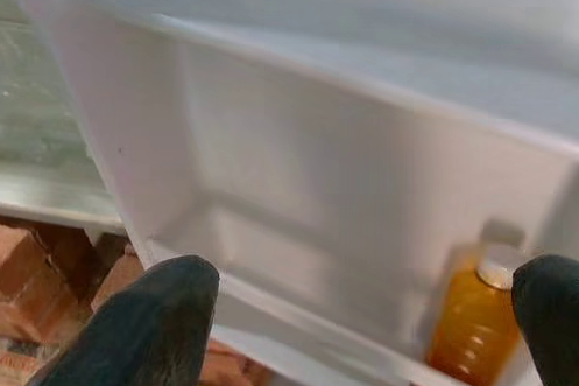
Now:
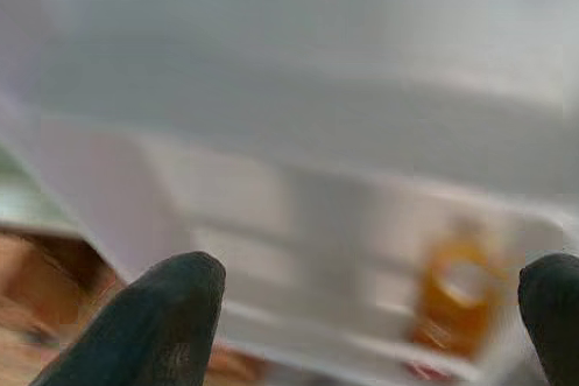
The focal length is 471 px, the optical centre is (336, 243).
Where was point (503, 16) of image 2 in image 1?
out of view
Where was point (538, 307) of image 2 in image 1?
on the gripper
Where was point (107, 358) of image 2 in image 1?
on the gripper
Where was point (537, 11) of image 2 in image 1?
out of view
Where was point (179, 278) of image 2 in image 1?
on the gripper
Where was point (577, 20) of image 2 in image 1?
out of view
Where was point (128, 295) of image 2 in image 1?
on the gripper
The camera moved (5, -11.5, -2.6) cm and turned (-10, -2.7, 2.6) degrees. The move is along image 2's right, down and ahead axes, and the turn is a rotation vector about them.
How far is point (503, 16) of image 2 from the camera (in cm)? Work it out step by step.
Same point in image 1: out of view, so can't triangulate
Depth by eye ~ 21.9 cm
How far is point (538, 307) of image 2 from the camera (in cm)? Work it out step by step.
Same point in image 1: it moves with the camera, so can't triangulate
Depth by eye ~ 9.5 cm
